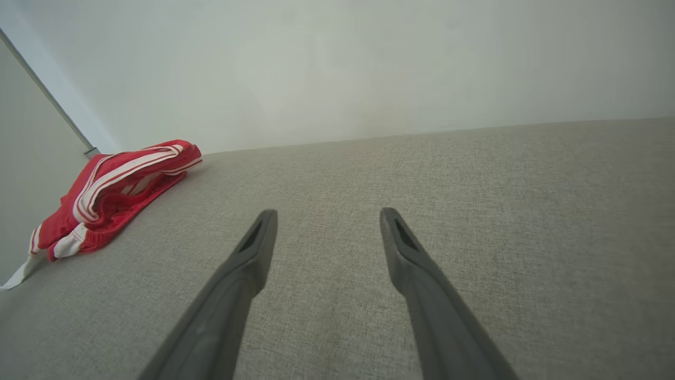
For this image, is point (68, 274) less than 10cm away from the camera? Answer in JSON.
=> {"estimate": false}
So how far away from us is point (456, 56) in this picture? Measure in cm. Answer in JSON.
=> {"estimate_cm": 38.2}
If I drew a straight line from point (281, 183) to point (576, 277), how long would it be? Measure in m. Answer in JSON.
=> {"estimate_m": 0.254}
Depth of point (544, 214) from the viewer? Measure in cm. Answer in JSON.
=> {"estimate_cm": 16.2}
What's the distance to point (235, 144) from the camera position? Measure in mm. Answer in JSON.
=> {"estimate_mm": 654}
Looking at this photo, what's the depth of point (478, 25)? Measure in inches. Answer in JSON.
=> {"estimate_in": 13.8}
